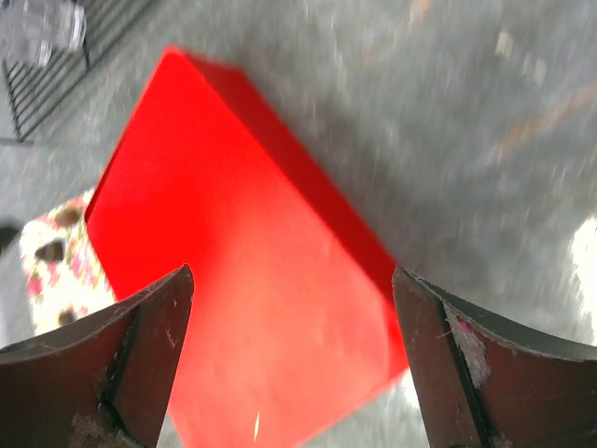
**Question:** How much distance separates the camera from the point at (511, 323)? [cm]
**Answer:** 8.9 cm

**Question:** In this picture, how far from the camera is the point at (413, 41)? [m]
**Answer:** 0.225 m

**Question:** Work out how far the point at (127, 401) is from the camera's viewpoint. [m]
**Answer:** 0.091 m

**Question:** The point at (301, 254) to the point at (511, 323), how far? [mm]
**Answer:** 122 mm

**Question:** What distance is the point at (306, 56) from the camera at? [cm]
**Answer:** 26.9 cm

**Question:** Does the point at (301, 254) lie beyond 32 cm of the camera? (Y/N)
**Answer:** N

